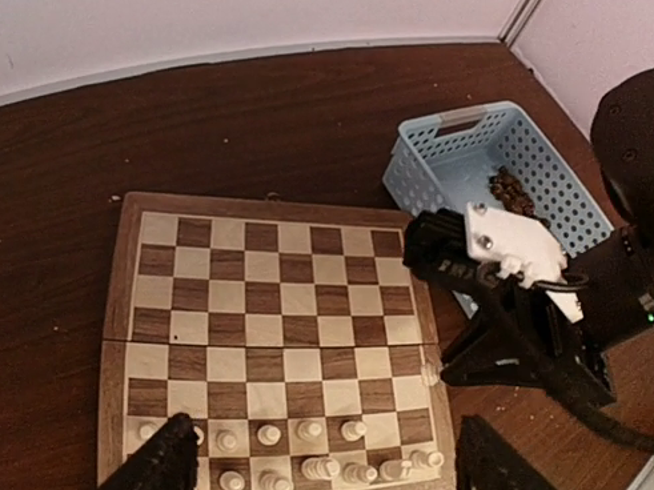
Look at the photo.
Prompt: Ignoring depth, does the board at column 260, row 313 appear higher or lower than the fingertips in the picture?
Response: higher

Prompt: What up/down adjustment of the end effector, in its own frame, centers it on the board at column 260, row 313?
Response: down 14.3 centimeters

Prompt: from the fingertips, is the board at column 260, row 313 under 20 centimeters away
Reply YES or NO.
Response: NO

